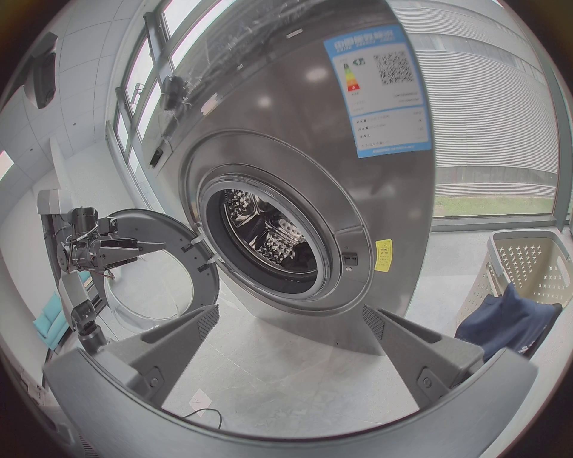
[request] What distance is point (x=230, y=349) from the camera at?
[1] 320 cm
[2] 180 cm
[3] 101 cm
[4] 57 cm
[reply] 4
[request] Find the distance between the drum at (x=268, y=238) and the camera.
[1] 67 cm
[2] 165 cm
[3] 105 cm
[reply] 1
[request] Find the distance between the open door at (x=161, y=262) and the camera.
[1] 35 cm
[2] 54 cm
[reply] 1
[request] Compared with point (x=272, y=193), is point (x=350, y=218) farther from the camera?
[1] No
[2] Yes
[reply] 1
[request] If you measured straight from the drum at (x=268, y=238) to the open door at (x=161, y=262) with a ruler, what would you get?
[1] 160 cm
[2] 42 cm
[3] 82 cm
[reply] 2
